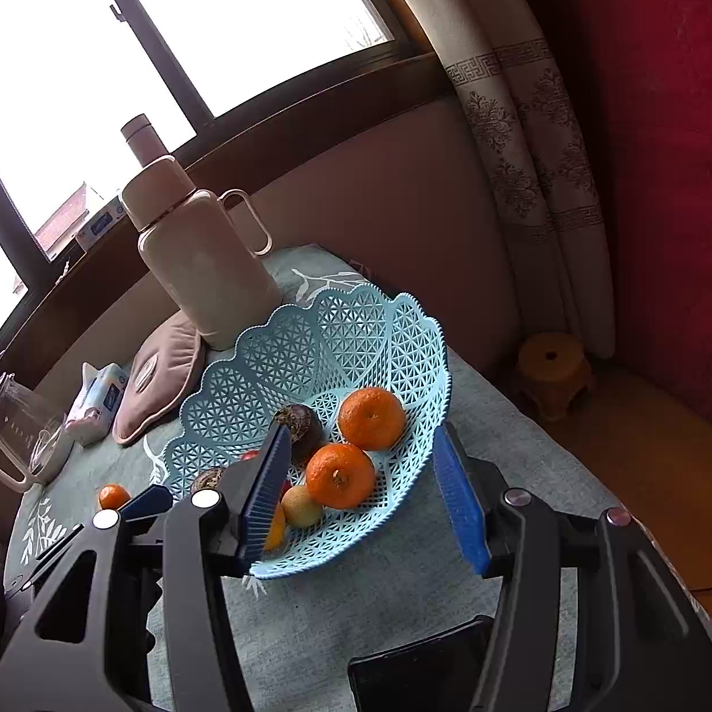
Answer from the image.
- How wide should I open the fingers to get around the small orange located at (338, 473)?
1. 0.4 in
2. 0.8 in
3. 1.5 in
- 3
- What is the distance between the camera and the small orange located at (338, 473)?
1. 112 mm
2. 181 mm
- 2
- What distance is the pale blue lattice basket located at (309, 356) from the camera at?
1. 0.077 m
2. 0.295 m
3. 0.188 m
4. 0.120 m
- 2
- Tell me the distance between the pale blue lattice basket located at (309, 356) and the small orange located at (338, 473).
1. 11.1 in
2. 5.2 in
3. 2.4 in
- 2
